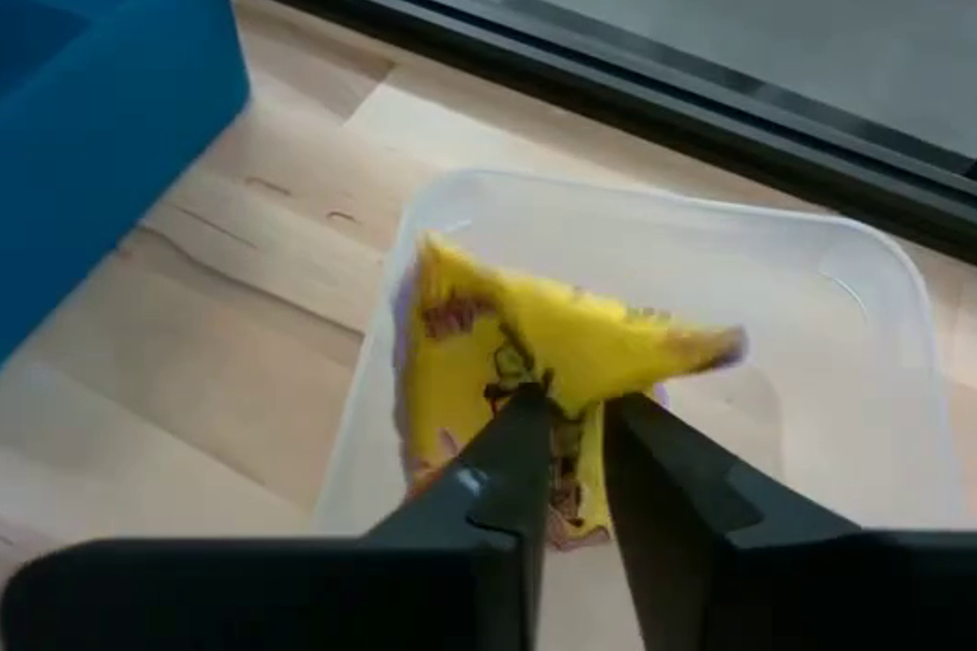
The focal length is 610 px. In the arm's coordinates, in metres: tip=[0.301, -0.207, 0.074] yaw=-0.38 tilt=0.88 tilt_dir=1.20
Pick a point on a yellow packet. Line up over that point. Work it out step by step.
Yellow packet: at (513, 334)
Going straight down, the gripper lands at: (591, 415)
Error right in the image ~ -0.014 m
Error up in the image ~ 0.009 m
Image right, in the arm's axes = (cos(yaw), sin(yaw)) = (cos(-0.38), sin(-0.38)) = (0.929, -0.371)
Image up, in the arm's axes = (-sin(yaw), cos(yaw)) = (0.371, 0.929)
Move = error right * image right + error up * image up = -0.014 * (0.929, -0.371) + 0.009 * (0.371, 0.929) = (-0.010, 0.014) m
Target = tip + move = (0.301, -0.207) + (-0.010, 0.014) = (0.291, -0.193) m
Distance to move = sqrt((-0.010)**2 + 0.014**2) = 0.017 m
Lined up to begin with (within 0.02 m)? 0.017 < 0.02, so yes
